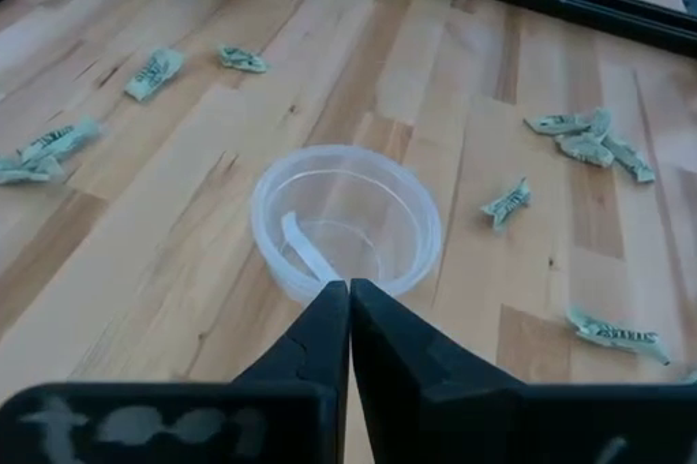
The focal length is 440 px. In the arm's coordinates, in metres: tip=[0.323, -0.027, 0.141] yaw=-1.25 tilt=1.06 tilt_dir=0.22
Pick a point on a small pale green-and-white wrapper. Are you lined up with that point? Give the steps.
Small pale green-and-white wrapper: at (596, 329)
Where the gripper would land if lowered vertically: (282, 448)
Offset right in the picture ≈ 0.192 m
Offset up in the picture ≈ 0.071 m
Picture right, in the arm's axes = (cos(yaw), sin(yaw)) = (cos(-1.25), sin(-1.25)) = (0.315, -0.949)
Picture up, in the arm's axes = (-sin(yaw), cos(yaw)) = (0.949, 0.315)
Move = offset right × picture right + offset up × picture up = 0.192 × (0.315, -0.949) + 0.071 × (0.949, 0.315) = (0.128, -0.160) m
Goal = tip + move = (0.323, -0.027) + (0.128, -0.160) = (0.451, -0.187) m
Length of the move = √(0.128² + (-0.160)²) = 0.205 m
Lined up (within 0.02 m)? 0.205 ≥ 0.02, so no
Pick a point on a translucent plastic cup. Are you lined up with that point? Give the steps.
Translucent plastic cup: at (344, 209)
Where the gripper would land if lowered vertically: (282, 448)
Offset right in the picture ≈ 0.034 m
Offset up in the picture ≈ 0.149 m
Picture right, in the arm's axes = (cos(yaw), sin(yaw)) = (cos(-1.25), sin(-1.25)) = (0.315, -0.949)
Picture up, in the arm's axes = (-sin(yaw), cos(yaw)) = (0.949, 0.315)
Move = offset right × picture right + offset up × picture up = 0.034 × (0.315, -0.949) + 0.149 × (0.949, 0.315) = (0.152, 0.015) m
Goal = tip + move = (0.323, -0.027) + (0.152, 0.015) = (0.475, -0.012) m
Length of the move = √(0.152² + 0.015²) = 0.153 m
Lined up (within 0.02 m)? 0.153 ≥ 0.02, so no
